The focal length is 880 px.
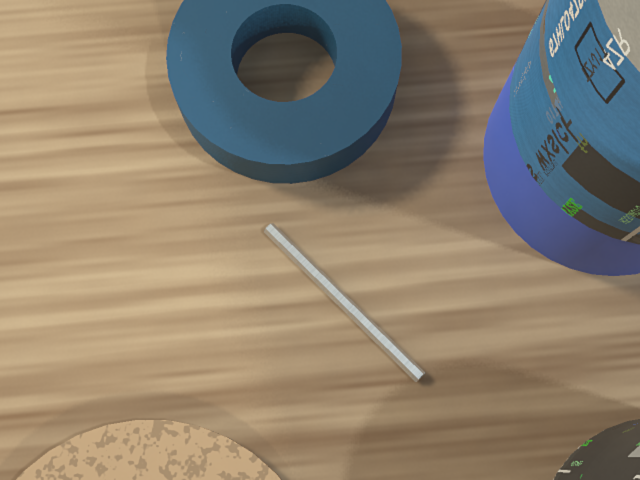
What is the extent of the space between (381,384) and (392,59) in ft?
0.318

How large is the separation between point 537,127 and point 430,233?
64 millimetres

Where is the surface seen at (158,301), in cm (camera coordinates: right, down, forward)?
(-4.9, 1.9, 26.6)

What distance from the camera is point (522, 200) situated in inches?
9.83

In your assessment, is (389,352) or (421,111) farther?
(421,111)

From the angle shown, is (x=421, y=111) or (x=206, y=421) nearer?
(x=206, y=421)

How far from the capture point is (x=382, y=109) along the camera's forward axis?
26.0cm

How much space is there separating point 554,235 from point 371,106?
0.065 metres

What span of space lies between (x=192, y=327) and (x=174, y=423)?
0.029 meters

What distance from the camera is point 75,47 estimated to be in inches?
11.25

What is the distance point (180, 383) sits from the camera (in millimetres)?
260

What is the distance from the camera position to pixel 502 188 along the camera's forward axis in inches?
10.26

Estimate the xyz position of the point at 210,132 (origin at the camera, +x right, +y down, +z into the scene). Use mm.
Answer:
(-32, -32, 258)

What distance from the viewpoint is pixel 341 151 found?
25.9 cm

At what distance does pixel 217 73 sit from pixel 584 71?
120 millimetres

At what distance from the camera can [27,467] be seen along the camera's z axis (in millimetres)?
255

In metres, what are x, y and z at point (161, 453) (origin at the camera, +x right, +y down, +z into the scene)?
(-0.045, 0.061, 0.252)

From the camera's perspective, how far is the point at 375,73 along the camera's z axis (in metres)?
0.263

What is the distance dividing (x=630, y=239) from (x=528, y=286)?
0.046m

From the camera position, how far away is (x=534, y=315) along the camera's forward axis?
0.265 m
